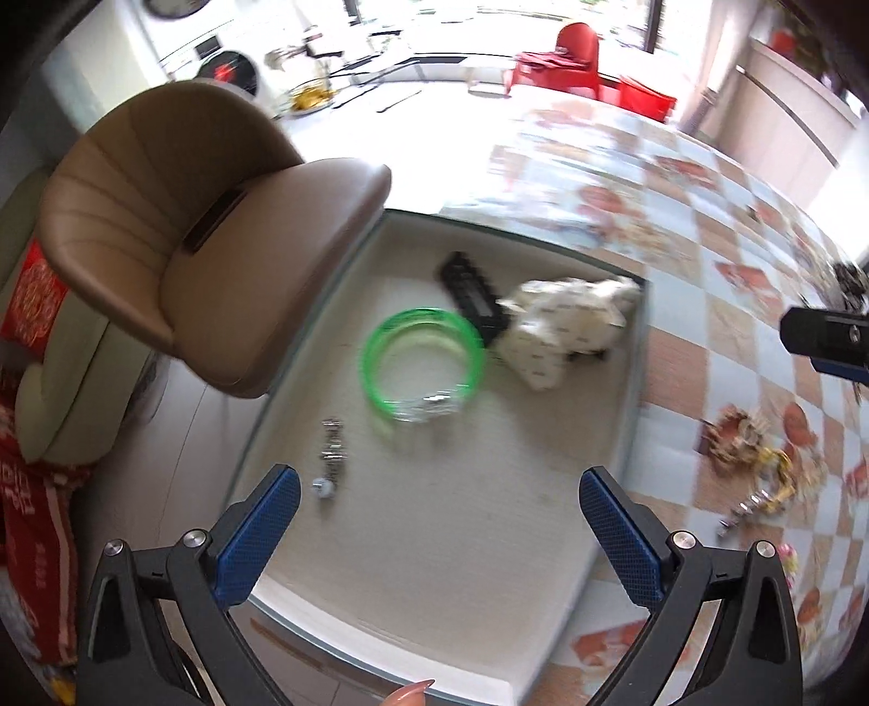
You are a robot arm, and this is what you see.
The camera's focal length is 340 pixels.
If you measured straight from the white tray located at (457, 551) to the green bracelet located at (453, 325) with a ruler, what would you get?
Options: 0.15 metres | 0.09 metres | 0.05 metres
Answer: 0.15 metres
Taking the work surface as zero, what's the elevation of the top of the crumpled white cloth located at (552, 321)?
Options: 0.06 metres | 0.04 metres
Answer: 0.06 metres
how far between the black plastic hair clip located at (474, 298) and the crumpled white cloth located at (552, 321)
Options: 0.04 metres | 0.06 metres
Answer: 0.06 metres
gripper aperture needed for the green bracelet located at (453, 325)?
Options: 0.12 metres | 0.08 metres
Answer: 0.08 metres
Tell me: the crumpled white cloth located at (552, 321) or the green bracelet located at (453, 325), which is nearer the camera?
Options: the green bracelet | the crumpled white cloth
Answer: the crumpled white cloth
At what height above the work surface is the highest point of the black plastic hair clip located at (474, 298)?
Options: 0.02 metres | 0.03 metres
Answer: 0.03 metres
